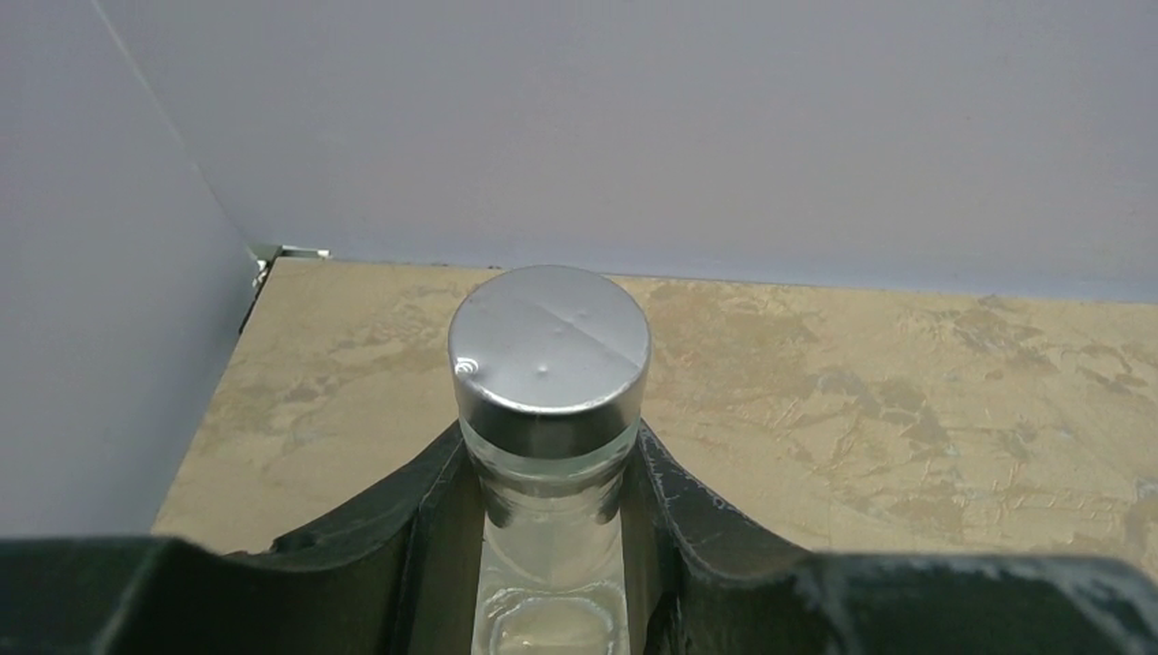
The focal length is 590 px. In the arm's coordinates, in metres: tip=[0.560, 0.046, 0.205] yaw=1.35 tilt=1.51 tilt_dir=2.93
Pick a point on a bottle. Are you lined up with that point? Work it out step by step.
Bottle: at (548, 326)
Going straight down, the gripper lands at: (557, 427)
Error right in the image ~ -0.001 m
Error up in the image ~ -0.011 m (as if seen from straight overhead; perspective puts the point's pixel above the landing spot)
Image right, in the arm's axes = (cos(yaw), sin(yaw)) = (cos(1.35), sin(1.35)) = (0.219, 0.976)
Image up, in the arm's axes = (-sin(yaw), cos(yaw)) = (-0.976, 0.219)
Move = error right * image right + error up * image up = -0.001 * (0.219, 0.976) + (-0.011) * (-0.976, 0.219) = (0.011, -0.003) m
Target = tip + move = (0.560, 0.046) + (0.011, -0.003) = (0.571, 0.043) m
Distance to move = sqrt(0.011**2 + (-0.003)**2) = 0.011 m
Lined up (within 0.02 m)? 0.011 < 0.02, so yes
